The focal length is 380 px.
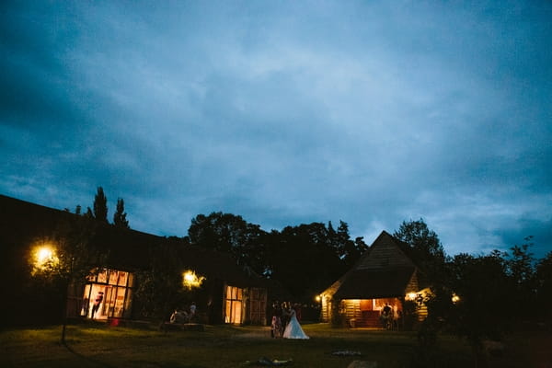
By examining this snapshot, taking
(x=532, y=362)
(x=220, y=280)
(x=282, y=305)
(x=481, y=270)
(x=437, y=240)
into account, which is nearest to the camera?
(x=481, y=270)

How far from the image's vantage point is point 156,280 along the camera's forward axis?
1791cm

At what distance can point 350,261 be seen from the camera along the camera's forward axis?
63.4 metres

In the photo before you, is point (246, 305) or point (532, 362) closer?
point (532, 362)

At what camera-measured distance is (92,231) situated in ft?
47.1

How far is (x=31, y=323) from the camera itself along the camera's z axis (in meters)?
18.0

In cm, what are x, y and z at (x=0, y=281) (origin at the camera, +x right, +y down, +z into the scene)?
(-1257, 443, 1711)

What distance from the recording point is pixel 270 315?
3569 cm

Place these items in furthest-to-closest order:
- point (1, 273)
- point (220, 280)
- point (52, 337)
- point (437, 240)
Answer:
point (437, 240) → point (220, 280) → point (1, 273) → point (52, 337)

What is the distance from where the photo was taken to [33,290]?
1756 cm

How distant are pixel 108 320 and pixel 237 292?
487 inches

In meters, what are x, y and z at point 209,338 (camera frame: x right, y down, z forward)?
(-3.04, 7.03, 17.11)

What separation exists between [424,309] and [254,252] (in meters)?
36.6

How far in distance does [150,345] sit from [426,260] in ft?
32.0

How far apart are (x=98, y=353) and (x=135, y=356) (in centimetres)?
122

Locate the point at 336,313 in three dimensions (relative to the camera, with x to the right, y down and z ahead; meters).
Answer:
(4.66, 9.99, 29.00)

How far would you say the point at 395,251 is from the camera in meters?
31.6

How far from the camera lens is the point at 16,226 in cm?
1823

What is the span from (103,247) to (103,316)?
4634 mm

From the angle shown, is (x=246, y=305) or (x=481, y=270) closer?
(x=481, y=270)

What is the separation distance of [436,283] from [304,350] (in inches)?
237

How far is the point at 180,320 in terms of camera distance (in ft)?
68.0

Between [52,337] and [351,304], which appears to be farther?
[351,304]
